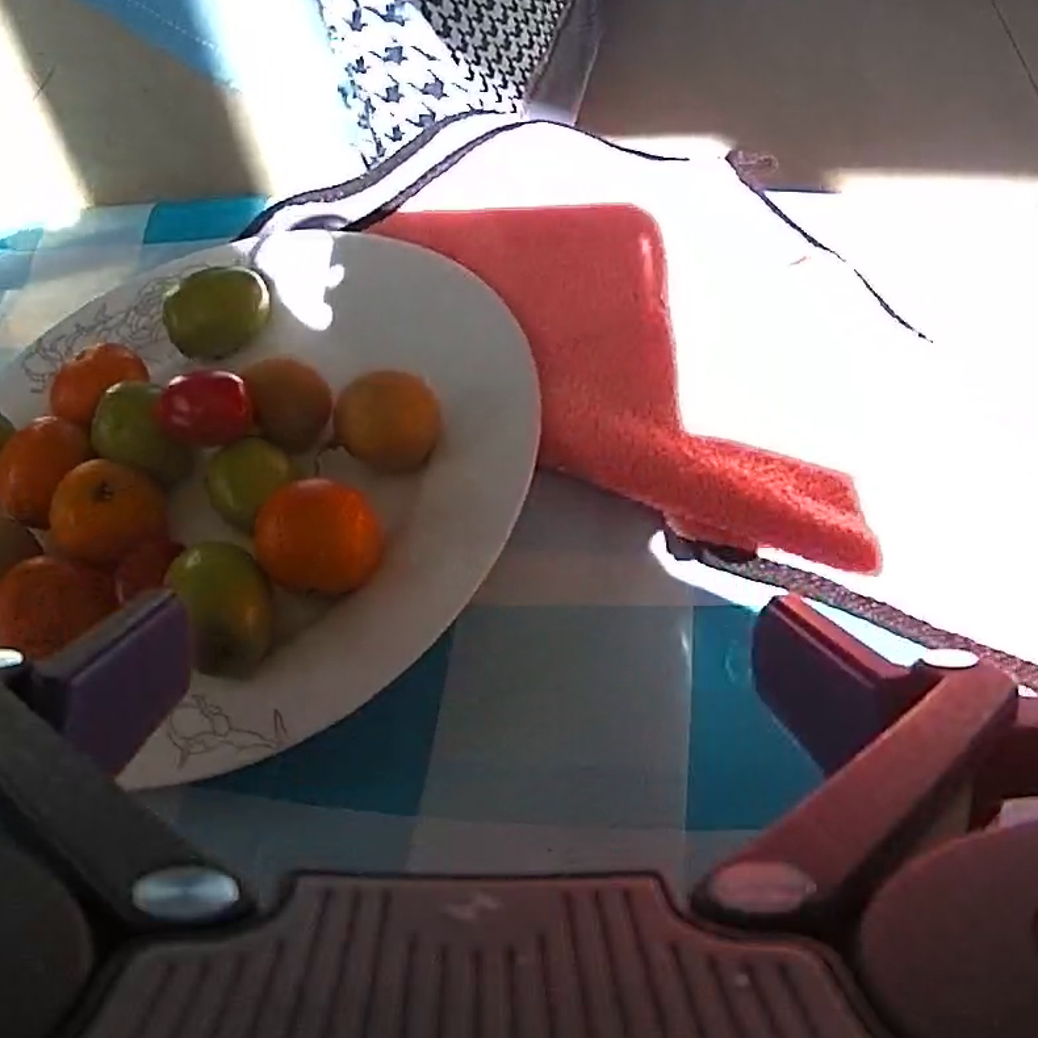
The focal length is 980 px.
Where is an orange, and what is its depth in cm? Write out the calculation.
Position in the image: (321, 532)
Endpoints: (254, 536), (383, 536)
Size in pixels = 383 - 254 = 129 px
Physical size ~ 3.0 cm
Depth = focal length * physical size / size in pixels = 980 * 3.0 / 129 = 22.8 cm
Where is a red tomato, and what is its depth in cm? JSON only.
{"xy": [204, 407], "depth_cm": 24.8}
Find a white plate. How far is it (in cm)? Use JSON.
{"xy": [356, 301], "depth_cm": 30.7}
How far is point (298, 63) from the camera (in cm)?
37.7
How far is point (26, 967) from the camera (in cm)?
4.6
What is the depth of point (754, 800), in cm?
18.3
